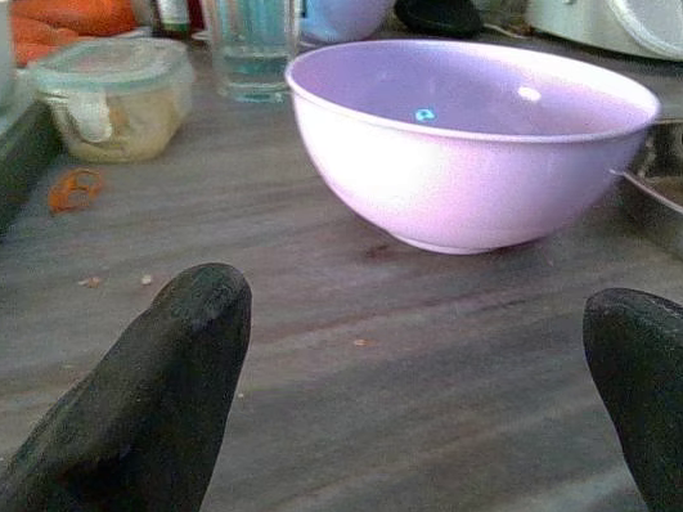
Does a 4 inches opening suffice to grasp the lidded container across its width? Yes or no?
Answer:
yes
In this picture, how far from the camera is the lilac bowl?
Answer:
6.0 inches
